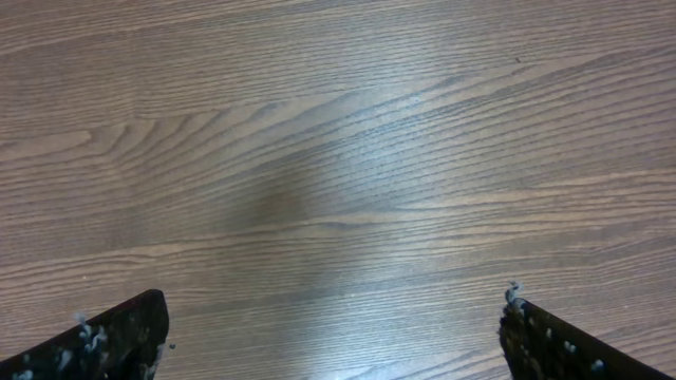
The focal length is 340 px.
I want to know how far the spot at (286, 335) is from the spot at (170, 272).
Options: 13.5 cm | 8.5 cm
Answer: 13.5 cm
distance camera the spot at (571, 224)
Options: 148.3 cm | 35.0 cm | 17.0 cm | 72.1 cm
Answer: 35.0 cm
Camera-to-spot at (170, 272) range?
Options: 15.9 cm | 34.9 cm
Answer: 34.9 cm
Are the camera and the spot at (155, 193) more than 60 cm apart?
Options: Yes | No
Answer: No
